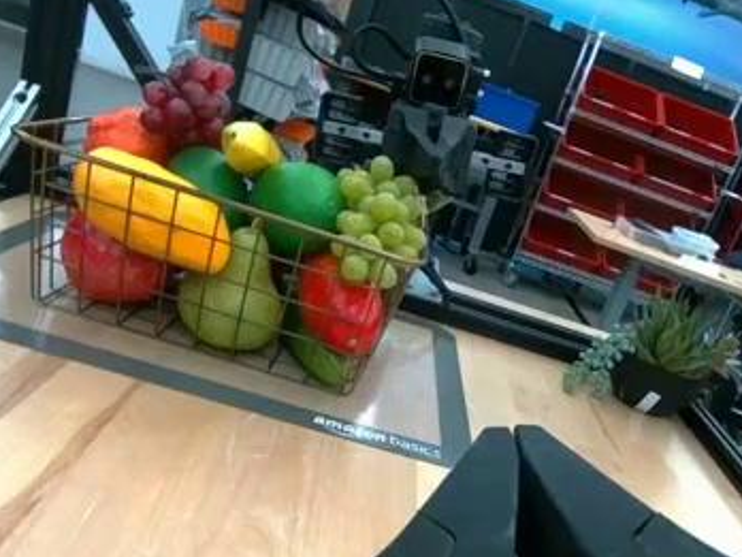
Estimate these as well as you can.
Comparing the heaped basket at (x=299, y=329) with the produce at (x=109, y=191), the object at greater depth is the heaped basket.
